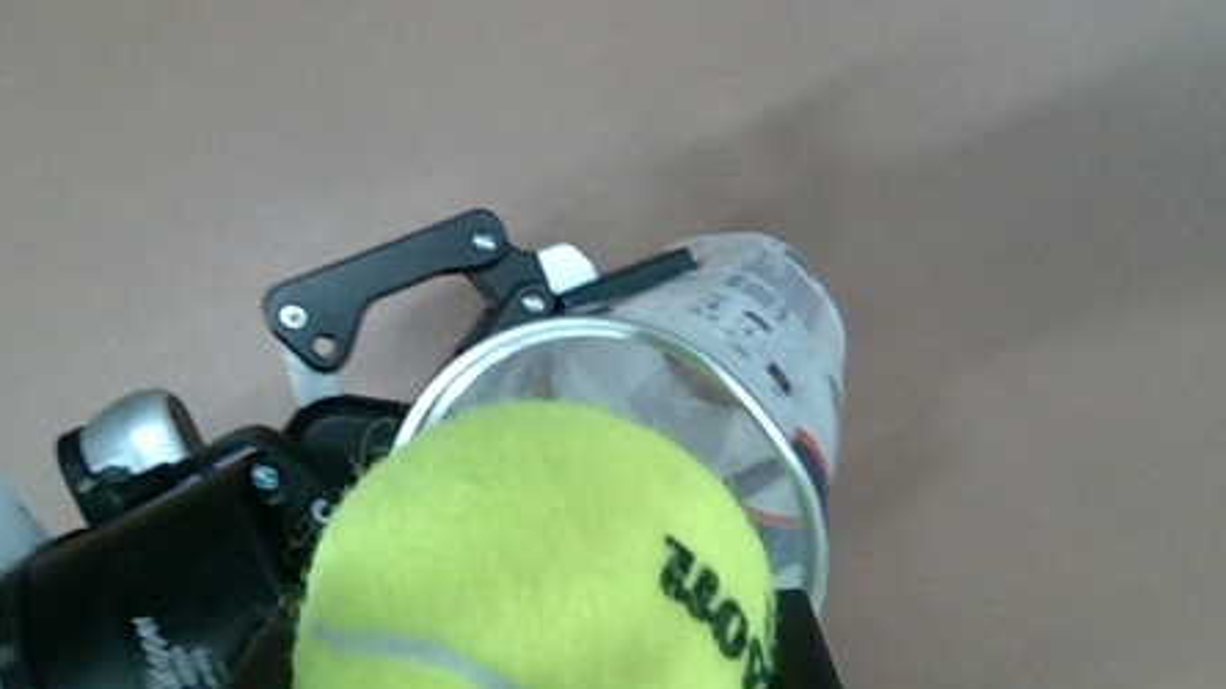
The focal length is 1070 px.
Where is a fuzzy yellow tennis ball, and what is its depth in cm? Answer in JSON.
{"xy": [533, 662], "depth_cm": 11.7}
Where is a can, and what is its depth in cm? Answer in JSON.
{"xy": [728, 354], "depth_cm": 18.7}
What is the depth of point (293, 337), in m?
0.249
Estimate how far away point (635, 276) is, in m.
0.247
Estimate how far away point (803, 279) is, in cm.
30.8
